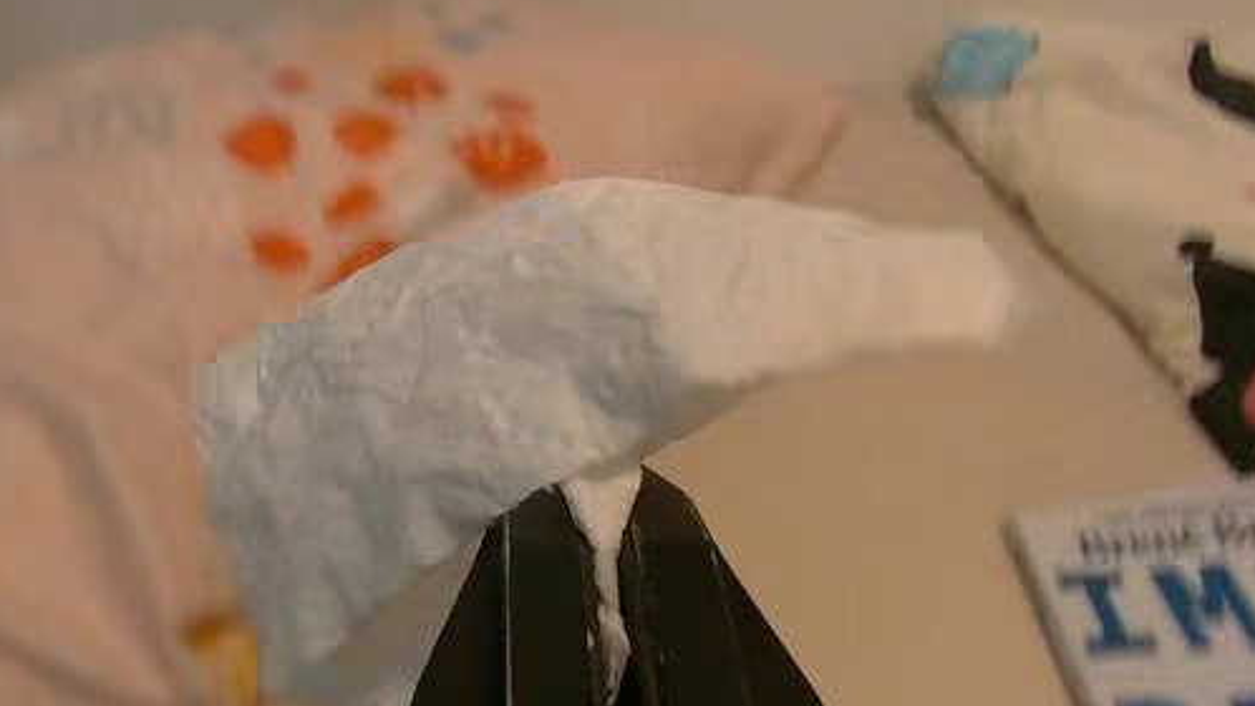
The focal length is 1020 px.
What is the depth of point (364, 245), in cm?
37.6
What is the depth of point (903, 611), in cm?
40.0
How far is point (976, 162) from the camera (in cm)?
74.1
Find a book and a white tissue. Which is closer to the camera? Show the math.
Book: at (1168, 596), depth ≈ 38.1 cm
White tissue: at (512, 356), depth ≈ 10.8 cm
Comparison: 10.8 < 38.1
Closer: white tissue
